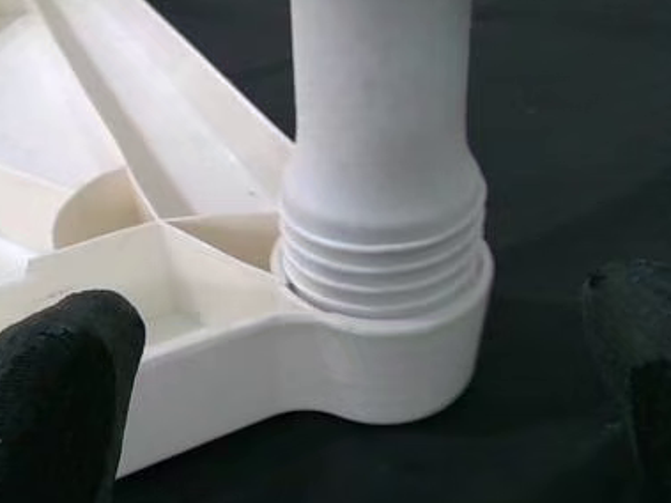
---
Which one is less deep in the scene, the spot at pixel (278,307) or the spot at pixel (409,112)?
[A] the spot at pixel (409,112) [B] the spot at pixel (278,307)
A
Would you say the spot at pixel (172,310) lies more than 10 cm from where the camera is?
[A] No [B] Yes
B
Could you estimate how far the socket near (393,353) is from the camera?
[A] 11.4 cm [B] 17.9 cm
B
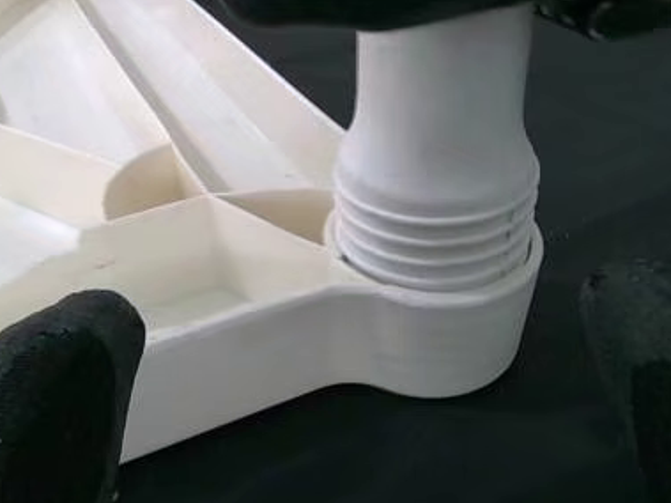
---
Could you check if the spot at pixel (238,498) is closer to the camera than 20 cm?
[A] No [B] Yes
B
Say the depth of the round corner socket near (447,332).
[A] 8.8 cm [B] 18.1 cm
B
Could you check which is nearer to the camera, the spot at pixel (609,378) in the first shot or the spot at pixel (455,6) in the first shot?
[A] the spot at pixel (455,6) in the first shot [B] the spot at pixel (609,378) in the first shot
B
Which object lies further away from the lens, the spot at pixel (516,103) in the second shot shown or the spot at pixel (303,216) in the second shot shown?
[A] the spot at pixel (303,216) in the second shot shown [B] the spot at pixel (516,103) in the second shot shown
A
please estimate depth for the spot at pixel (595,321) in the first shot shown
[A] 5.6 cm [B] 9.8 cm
B
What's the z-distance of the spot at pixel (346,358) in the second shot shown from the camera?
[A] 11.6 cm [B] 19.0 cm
B
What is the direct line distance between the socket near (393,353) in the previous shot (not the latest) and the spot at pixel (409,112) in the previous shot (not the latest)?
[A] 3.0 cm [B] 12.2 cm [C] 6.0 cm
C
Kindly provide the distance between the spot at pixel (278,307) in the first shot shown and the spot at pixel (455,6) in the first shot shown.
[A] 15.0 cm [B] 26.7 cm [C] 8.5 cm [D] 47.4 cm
C
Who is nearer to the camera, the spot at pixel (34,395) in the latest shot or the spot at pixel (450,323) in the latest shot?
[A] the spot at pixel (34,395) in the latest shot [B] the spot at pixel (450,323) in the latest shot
A
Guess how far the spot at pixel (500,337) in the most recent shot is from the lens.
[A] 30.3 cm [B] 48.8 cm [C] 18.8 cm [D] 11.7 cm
C
